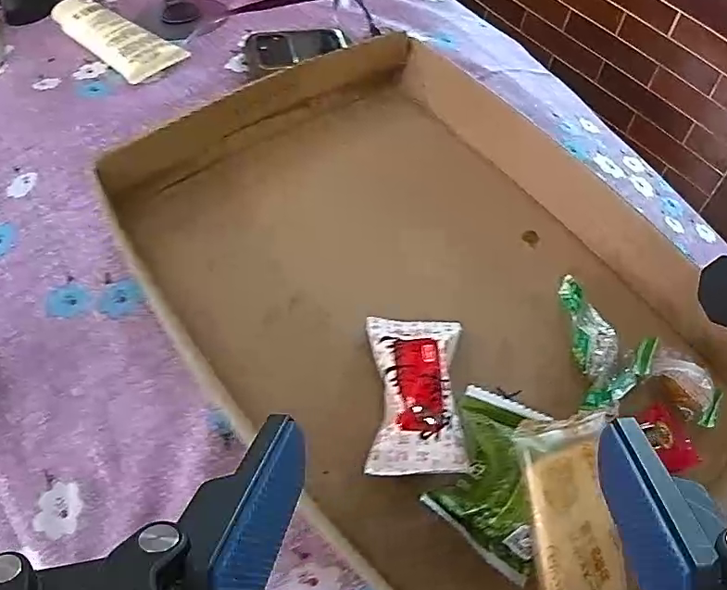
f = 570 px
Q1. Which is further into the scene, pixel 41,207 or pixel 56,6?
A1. That's pixel 56,6.

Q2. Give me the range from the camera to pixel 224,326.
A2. It's about 24.6 cm away.

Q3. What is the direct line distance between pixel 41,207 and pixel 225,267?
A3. I'd say 13.1 cm.

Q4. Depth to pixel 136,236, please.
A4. It's about 26.6 cm away.

